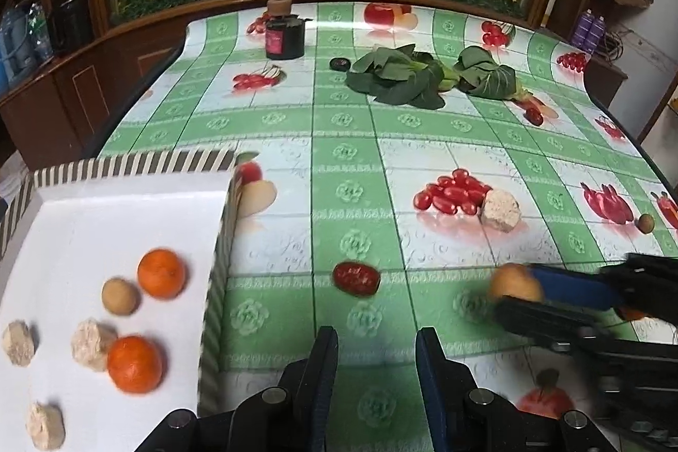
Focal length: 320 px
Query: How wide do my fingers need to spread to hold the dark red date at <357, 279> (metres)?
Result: The width of the dark red date at <357, 279> is 0.020 metres.
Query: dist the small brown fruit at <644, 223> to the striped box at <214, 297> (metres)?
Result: A string stretched from the small brown fruit at <644, 223> to the striped box at <214, 297> would measure 0.420 metres.
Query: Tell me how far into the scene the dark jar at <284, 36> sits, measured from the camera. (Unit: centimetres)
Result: Looking through the camera, the dark jar at <284, 36> is about 34.2 centimetres away.
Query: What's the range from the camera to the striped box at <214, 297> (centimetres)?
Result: The camera sees the striped box at <214, 297> at a depth of 15.0 centimetres.
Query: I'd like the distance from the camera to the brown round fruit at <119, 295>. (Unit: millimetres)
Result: Measured from the camera, the brown round fruit at <119, 295> is 142 millimetres away.
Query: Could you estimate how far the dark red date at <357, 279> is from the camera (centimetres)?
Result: The camera sees the dark red date at <357, 279> at a depth of 18.3 centimetres.
